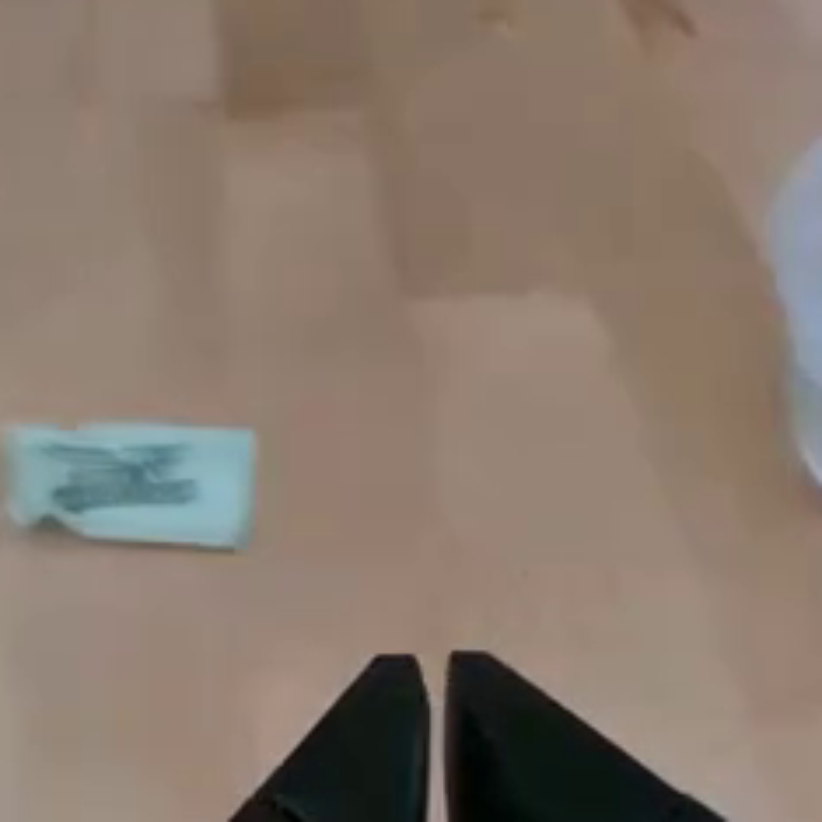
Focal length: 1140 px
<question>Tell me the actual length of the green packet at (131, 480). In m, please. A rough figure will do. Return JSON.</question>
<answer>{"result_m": 0.06}</answer>
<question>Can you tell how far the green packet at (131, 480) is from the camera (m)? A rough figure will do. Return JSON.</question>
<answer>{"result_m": 0.26}</answer>
